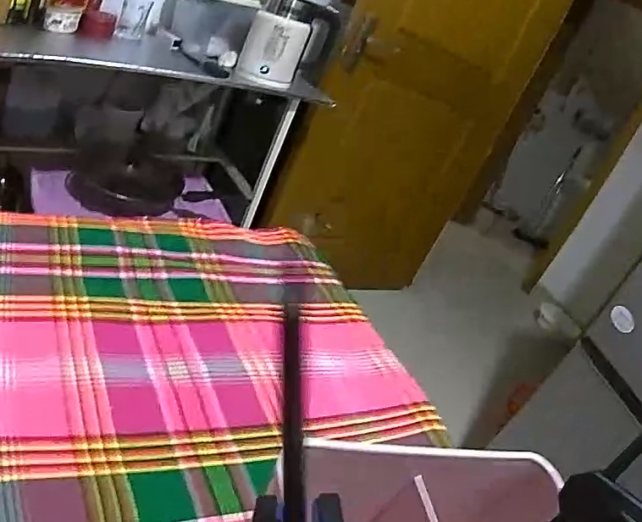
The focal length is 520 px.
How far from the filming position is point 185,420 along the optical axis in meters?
0.335

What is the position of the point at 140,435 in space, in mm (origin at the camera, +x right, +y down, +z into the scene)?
(-117, 109, 308)

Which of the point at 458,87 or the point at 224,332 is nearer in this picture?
the point at 224,332

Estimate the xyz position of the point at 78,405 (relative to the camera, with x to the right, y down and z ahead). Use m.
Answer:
(-0.159, 0.089, 0.304)

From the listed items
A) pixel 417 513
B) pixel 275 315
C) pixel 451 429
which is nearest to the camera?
pixel 417 513

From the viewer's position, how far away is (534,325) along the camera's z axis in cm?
259.4

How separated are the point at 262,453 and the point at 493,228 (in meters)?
3.464

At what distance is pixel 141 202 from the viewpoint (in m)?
1.249

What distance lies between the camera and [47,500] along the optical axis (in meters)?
0.239

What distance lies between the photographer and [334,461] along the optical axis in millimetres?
188

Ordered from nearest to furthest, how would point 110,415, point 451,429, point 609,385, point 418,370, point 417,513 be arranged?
point 417,513 → point 110,415 → point 609,385 → point 451,429 → point 418,370

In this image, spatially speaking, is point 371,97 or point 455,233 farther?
point 455,233

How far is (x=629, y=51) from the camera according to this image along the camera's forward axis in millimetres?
2687

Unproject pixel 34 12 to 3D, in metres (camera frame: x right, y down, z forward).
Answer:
(-0.732, -0.713, 1.136)

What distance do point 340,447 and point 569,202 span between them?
159.03 inches

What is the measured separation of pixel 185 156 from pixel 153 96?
21.2 cm

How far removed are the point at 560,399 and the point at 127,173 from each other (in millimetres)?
1180

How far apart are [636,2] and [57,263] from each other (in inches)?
130.62

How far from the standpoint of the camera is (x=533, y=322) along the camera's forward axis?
103.44 inches

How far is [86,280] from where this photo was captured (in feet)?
1.377

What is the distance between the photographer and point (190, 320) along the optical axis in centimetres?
42.9

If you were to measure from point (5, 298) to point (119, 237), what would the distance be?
0.150 m

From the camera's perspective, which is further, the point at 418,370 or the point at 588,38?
the point at 588,38
